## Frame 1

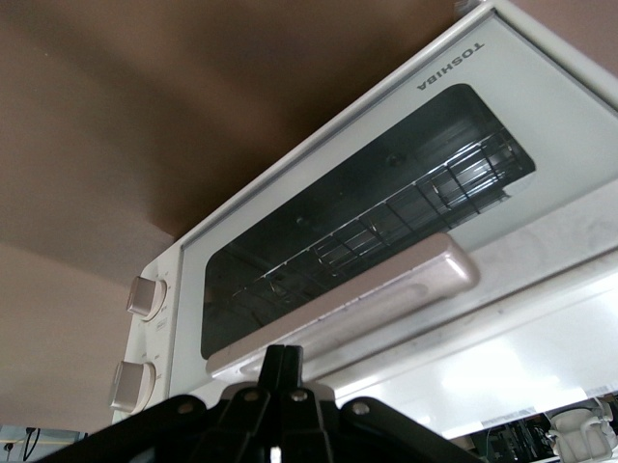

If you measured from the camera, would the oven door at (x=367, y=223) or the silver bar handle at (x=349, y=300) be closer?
silver bar handle
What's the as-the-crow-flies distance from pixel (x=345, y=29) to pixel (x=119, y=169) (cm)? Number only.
20.8
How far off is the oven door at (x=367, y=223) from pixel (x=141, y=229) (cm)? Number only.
24.3
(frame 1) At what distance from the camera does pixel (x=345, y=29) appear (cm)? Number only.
24.9
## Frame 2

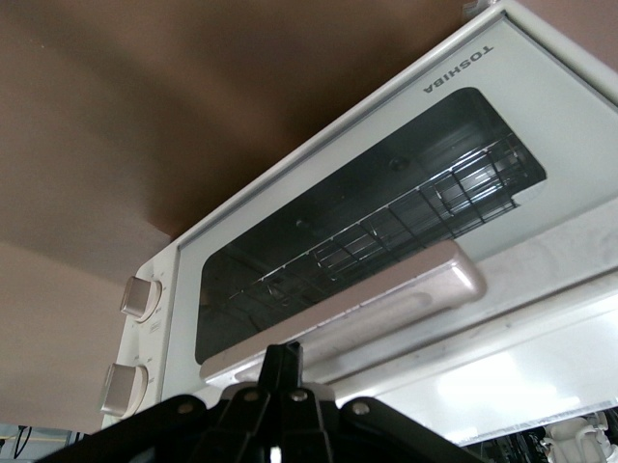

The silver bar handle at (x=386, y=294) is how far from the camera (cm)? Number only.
13.7
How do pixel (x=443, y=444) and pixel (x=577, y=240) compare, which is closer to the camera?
pixel (x=443, y=444)
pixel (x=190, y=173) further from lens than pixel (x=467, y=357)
yes
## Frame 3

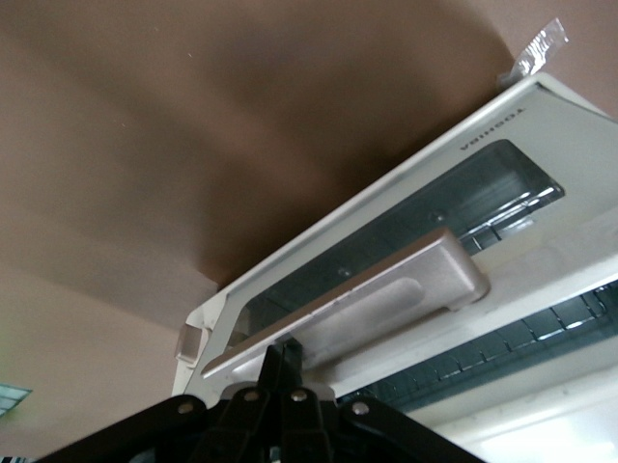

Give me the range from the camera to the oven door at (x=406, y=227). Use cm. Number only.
26.2
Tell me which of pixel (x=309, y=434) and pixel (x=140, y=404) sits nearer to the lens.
pixel (x=309, y=434)
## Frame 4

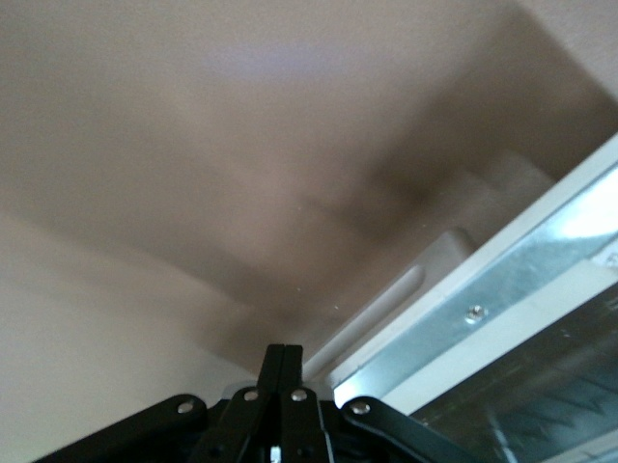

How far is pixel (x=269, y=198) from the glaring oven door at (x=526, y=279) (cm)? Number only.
10.4
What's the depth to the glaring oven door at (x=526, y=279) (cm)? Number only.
11.3
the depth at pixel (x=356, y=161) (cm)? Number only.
15.5
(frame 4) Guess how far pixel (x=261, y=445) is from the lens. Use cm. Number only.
10.9
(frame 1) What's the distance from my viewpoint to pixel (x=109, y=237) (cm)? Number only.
36.5
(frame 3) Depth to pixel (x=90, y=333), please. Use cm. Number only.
43.3
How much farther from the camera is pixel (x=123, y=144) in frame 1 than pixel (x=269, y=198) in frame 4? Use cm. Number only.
12.3
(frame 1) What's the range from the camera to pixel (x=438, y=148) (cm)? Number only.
20.2
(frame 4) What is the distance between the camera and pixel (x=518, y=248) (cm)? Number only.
10.6
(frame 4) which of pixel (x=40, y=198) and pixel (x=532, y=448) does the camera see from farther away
pixel (x=532, y=448)
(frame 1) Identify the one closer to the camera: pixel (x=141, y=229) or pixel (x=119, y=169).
pixel (x=119, y=169)
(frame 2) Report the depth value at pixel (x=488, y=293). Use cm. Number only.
14.0
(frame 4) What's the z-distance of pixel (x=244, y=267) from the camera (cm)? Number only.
18.7
